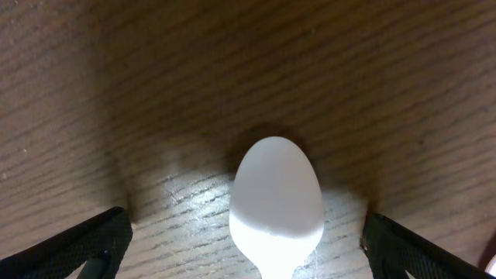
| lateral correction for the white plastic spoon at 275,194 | Right. |
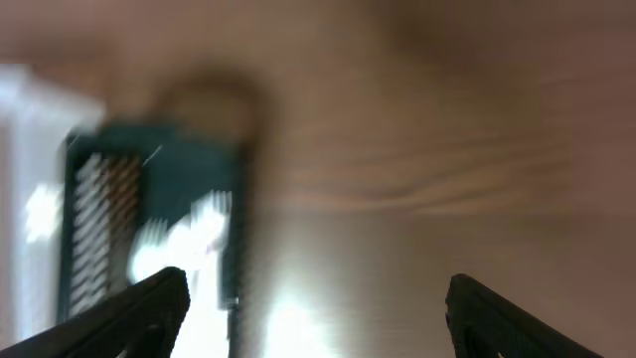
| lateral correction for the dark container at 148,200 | Left. |
